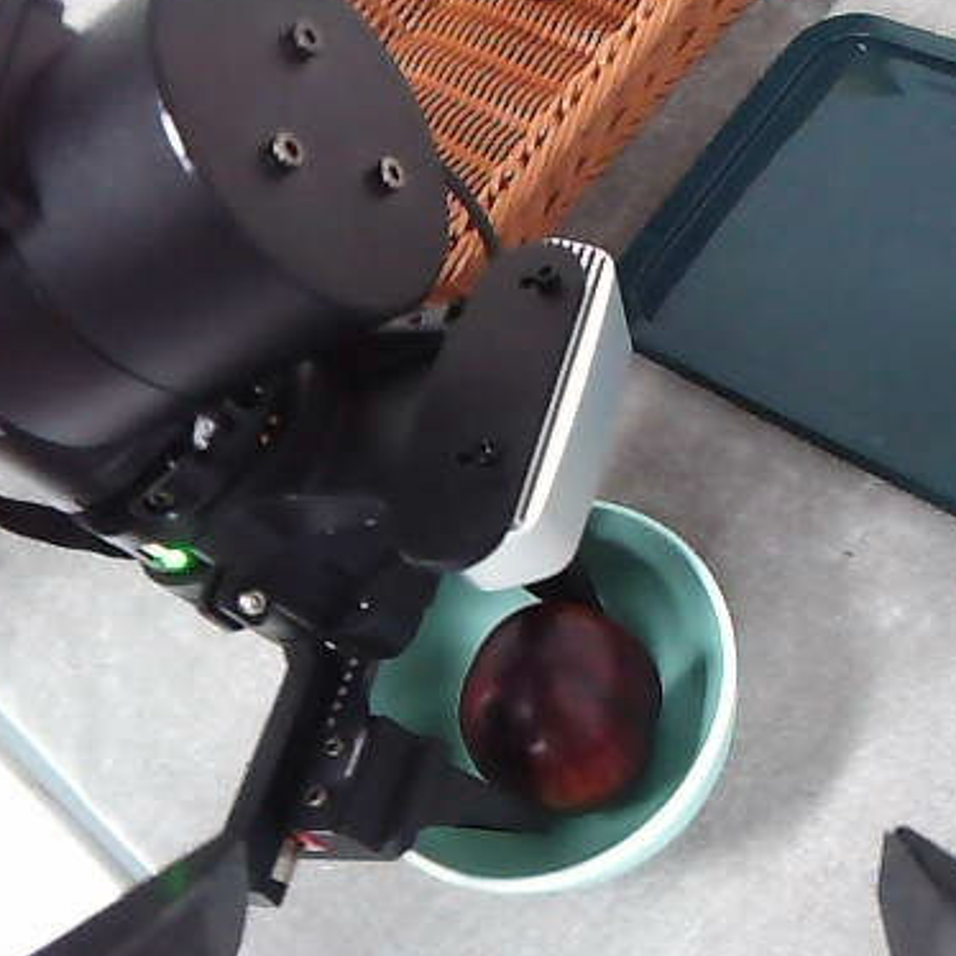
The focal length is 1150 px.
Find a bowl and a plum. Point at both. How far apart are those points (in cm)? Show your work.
Bowl: at (704, 650), depth ≈ 32.8 cm
Plum: at (558, 704), depth ≈ 31.2 cm
Offset in the image plane ≈ 4.4 cm
Depth offset = 32.8 - 31.2 = 1.6 cm
Distance = √(offset in the image plane² + depth offset²) = √(4.4² + 1.6²) = 4.7 cm
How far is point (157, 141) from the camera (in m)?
0.15
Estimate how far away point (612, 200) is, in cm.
46.6
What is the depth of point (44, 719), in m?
0.46
